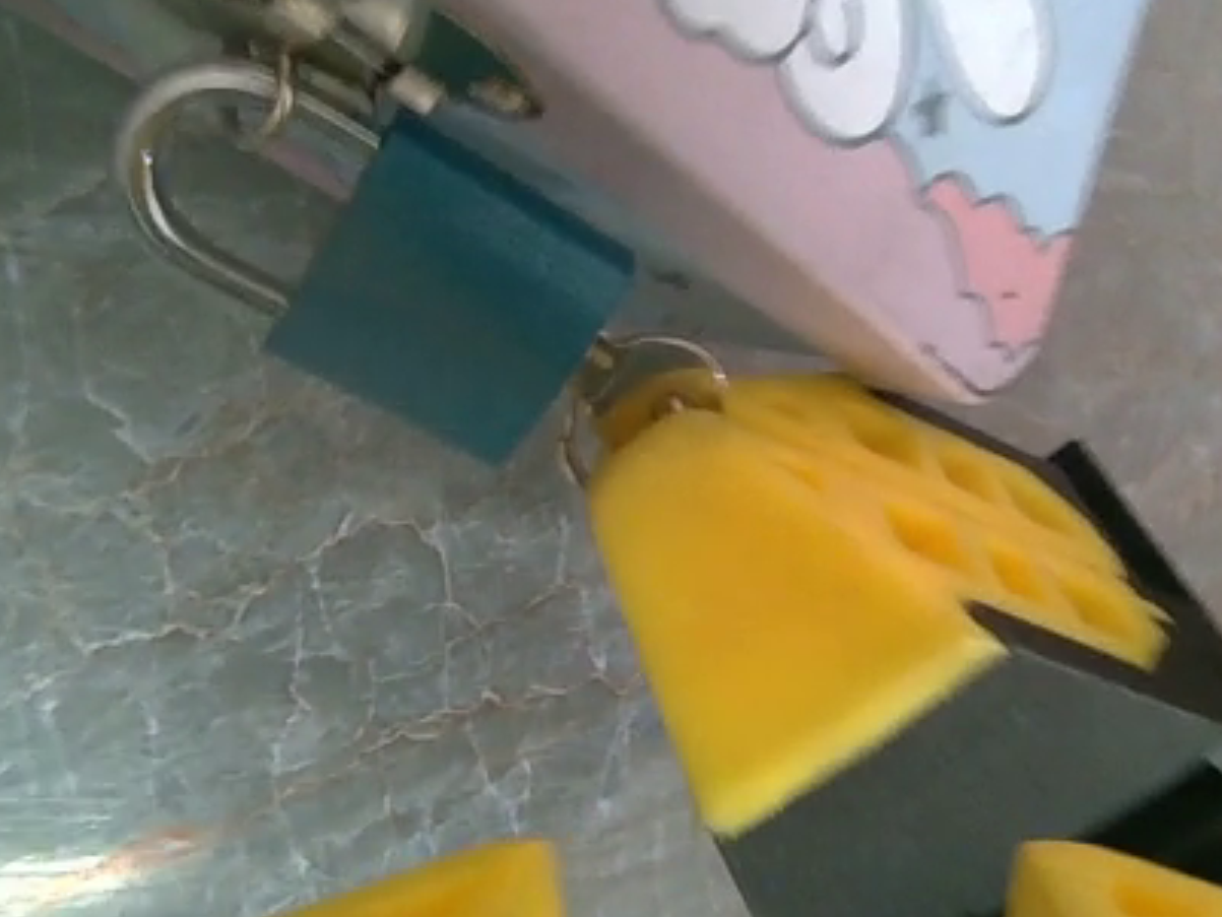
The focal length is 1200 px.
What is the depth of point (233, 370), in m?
0.156
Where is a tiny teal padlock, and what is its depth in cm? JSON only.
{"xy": [458, 293], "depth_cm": 10.3}
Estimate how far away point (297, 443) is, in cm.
16.6
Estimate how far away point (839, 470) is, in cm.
12.5
